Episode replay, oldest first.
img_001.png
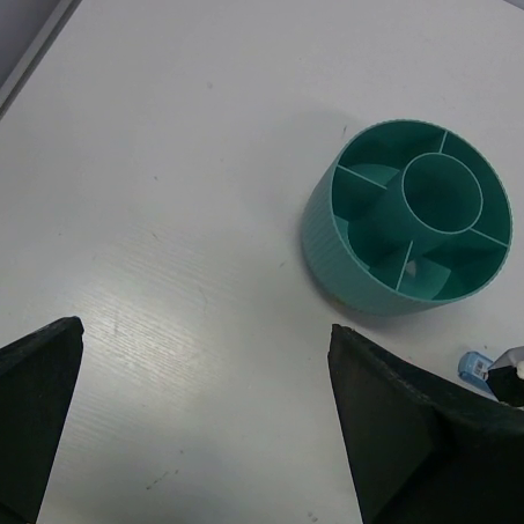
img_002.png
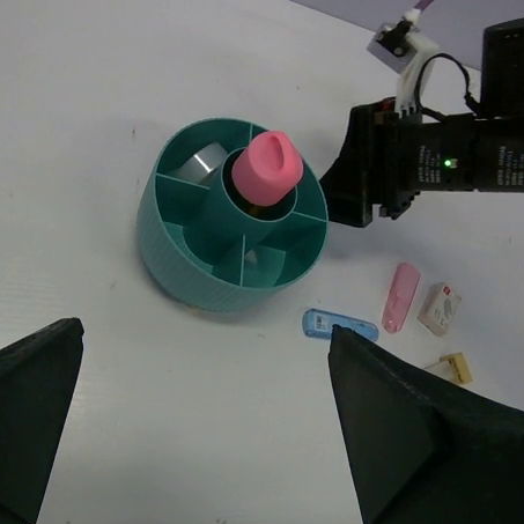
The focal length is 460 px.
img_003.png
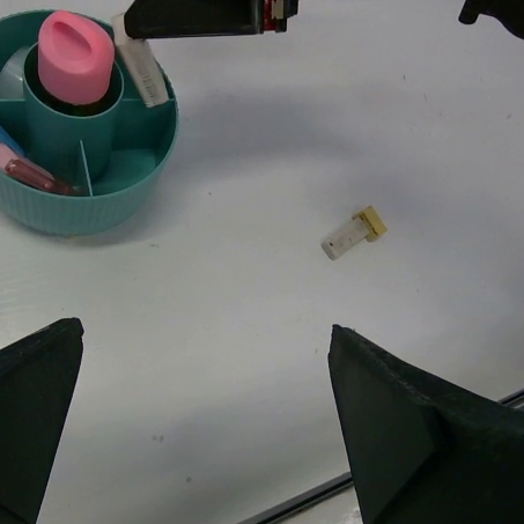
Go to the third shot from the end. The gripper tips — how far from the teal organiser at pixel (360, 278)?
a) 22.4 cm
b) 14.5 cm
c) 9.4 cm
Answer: a
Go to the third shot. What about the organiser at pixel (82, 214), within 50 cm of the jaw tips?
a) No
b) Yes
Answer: b
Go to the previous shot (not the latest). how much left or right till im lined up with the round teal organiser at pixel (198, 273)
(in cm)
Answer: Left: 1.1 cm
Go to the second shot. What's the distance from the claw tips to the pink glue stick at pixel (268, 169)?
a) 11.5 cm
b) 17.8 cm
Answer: b
